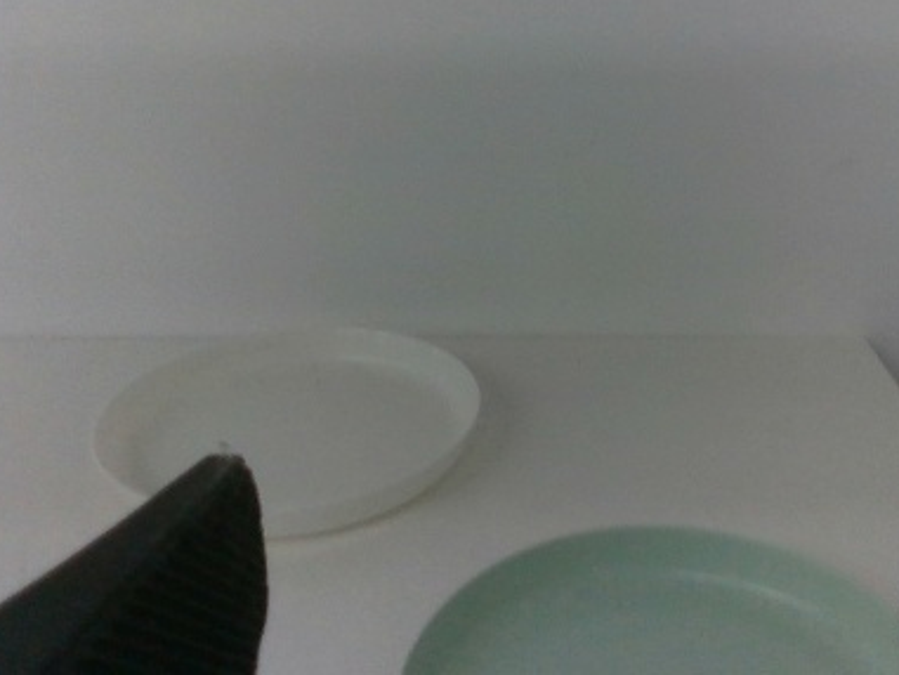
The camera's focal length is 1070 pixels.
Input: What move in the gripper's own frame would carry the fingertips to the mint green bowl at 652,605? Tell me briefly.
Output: Estimate: 3.9cm to the right, 20.8cm down and 24.8cm forward.
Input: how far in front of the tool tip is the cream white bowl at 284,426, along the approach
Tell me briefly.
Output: Roughly 37.5cm.
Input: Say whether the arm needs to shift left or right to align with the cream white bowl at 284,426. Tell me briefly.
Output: Left.
